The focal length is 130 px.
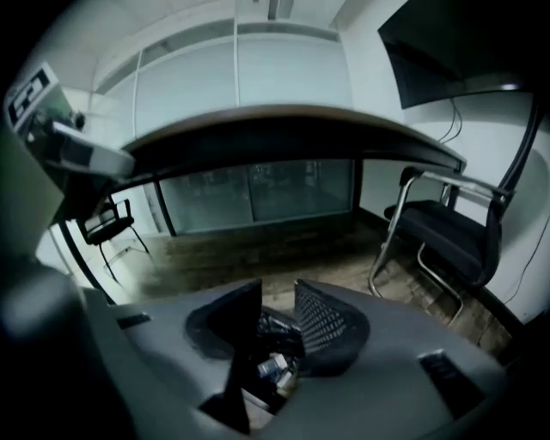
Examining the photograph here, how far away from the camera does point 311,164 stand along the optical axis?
129.5 centimetres

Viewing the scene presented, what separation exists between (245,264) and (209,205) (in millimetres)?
788

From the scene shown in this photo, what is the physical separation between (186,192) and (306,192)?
4.255 ft

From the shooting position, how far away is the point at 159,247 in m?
1.054

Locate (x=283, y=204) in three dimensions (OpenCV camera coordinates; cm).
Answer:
(6.9, -14.3, 139.9)

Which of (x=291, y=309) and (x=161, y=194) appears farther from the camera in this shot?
(x=161, y=194)

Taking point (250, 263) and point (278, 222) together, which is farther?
point (278, 222)

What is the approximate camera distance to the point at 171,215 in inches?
48.82

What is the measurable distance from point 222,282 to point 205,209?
0.860 m

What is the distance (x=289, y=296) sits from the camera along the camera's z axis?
0.635 metres

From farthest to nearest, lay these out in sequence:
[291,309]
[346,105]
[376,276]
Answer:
[346,105] → [376,276] → [291,309]

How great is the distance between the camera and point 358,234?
109.9cm

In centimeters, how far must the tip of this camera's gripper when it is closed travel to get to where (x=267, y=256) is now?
86.9

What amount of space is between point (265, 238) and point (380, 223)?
120.7cm

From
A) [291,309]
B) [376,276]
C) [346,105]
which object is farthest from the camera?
[346,105]

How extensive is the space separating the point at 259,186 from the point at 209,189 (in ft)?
1.699

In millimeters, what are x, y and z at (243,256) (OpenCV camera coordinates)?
(-251, 297, 944)

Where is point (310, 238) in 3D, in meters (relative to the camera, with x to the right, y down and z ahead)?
(0.297, 0.186, 1.111)

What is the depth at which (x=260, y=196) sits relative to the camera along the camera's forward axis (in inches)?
52.61

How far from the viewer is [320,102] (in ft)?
3.524

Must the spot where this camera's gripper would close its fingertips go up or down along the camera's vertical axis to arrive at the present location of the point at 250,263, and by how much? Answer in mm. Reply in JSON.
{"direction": "down", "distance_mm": 273}

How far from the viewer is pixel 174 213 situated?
1244 mm

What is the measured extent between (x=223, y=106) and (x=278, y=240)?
142.8 cm

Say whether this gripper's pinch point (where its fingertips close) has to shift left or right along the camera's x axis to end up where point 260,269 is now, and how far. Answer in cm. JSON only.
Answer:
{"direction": "left", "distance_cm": 9.9}

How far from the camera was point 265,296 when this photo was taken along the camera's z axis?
0.644m

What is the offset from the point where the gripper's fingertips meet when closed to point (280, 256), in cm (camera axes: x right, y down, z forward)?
(3.5, 23.6, 82.6)

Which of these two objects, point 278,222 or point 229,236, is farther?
point 278,222
